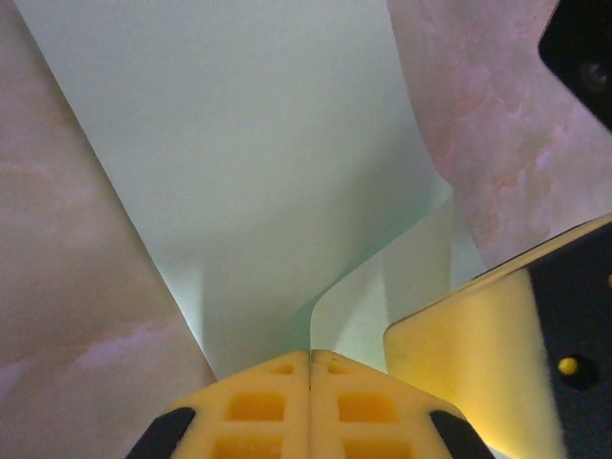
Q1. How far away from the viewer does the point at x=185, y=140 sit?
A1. around 94 mm

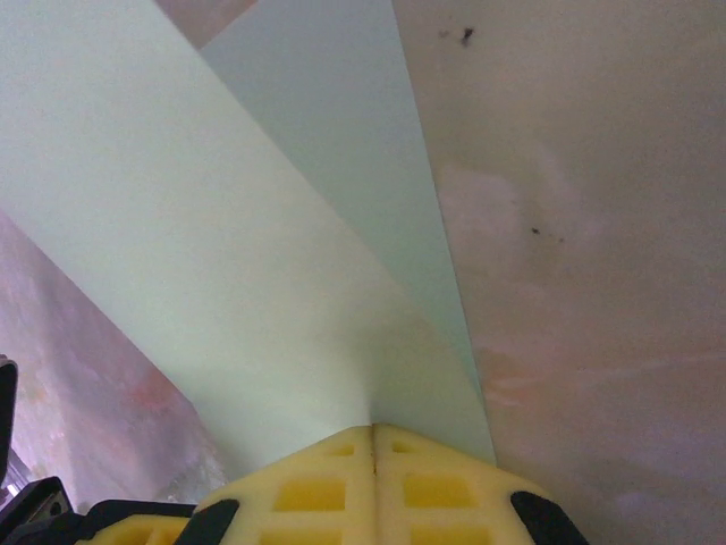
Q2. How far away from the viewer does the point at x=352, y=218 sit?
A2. around 81 mm

